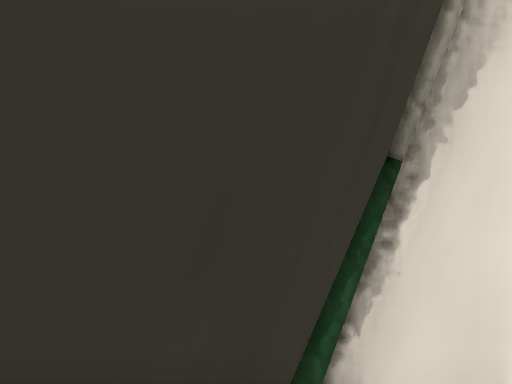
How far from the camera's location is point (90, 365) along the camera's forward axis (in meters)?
0.14

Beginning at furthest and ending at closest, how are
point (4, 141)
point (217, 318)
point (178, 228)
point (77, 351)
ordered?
point (217, 318) → point (178, 228) → point (77, 351) → point (4, 141)

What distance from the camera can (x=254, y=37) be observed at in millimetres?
163

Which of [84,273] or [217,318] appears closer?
[84,273]

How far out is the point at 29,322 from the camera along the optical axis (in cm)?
10.1

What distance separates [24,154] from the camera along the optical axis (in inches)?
3.24

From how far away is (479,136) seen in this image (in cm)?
22.6

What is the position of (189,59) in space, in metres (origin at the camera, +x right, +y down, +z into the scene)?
(-0.020, -0.039, 0.125)

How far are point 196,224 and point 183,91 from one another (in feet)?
0.21

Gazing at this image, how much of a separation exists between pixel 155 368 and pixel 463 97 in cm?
35.0

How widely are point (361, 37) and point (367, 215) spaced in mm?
1953

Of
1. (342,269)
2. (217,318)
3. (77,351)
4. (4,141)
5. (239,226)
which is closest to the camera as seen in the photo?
(4,141)

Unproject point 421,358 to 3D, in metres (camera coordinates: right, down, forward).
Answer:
(0.064, 0.065, 0.165)

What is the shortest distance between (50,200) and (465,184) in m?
0.19

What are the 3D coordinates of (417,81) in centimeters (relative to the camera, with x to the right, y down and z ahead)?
(90.8, -62.1, 239.8)

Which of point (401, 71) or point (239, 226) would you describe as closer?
point (239, 226)

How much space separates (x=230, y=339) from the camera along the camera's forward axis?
316 mm

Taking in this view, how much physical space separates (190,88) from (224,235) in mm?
99

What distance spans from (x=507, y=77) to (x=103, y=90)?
19.9 centimetres

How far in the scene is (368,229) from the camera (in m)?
2.16

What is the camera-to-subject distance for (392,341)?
25.5 cm

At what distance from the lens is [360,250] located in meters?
2.04

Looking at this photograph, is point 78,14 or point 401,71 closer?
point 78,14
